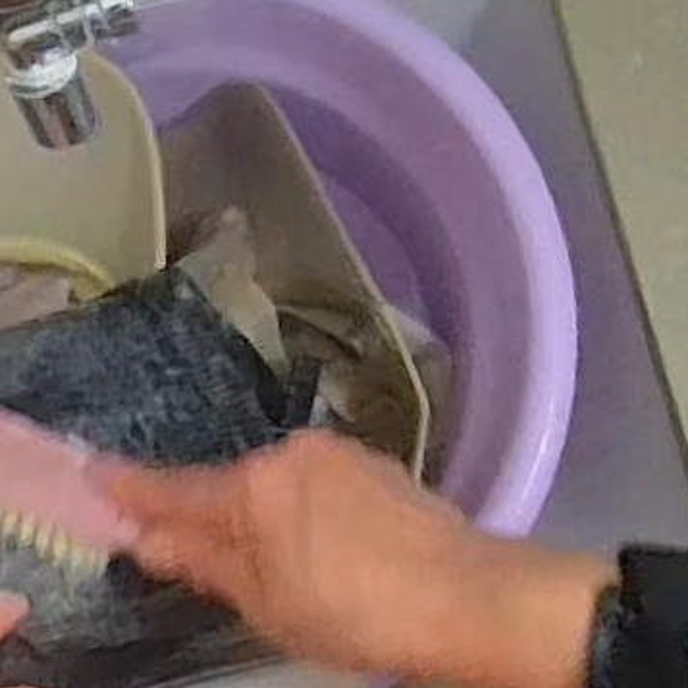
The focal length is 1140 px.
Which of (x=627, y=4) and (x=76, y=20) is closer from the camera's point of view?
(x=76, y=20)

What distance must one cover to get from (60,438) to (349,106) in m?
0.221

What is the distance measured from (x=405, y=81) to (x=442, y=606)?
26.4 cm

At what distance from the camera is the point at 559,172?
0.534 metres

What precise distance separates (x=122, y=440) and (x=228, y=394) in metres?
0.052

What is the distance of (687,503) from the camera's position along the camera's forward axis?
0.488 meters

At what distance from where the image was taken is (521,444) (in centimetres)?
47.6

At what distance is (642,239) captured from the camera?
0.508m

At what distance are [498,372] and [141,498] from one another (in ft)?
0.601

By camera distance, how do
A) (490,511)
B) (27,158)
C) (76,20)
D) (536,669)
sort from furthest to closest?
1. (27,158)
2. (490,511)
3. (76,20)
4. (536,669)

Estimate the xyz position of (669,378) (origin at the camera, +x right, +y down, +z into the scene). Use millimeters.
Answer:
(142, 15, 494)

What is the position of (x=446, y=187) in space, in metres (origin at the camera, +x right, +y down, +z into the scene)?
(0.047, -0.072, 0.520)

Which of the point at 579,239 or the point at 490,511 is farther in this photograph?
the point at 579,239

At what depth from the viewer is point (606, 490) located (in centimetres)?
51.6

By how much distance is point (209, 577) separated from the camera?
0.371 meters

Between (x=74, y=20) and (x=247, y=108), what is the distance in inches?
7.30

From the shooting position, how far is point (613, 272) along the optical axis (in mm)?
518

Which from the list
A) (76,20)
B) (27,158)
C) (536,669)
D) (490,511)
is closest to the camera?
(536,669)

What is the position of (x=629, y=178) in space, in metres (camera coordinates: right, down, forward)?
(0.131, -0.076, 0.514)

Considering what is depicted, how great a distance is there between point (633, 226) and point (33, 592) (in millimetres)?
296

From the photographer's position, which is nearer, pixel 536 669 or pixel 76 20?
pixel 536 669

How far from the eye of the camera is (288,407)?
56.5 centimetres

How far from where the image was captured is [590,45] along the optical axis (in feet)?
1.722
